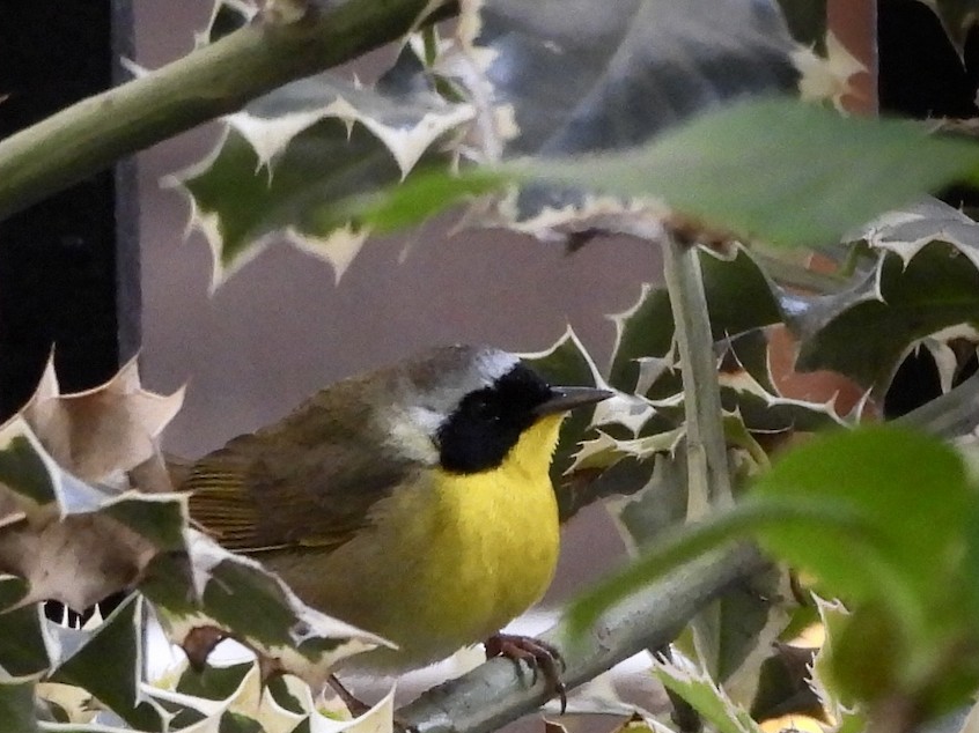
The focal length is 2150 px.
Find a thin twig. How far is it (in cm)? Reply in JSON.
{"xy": [697, 379], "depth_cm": 34.0}
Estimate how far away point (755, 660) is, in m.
0.360
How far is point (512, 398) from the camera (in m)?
0.478
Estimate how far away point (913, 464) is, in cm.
18.4
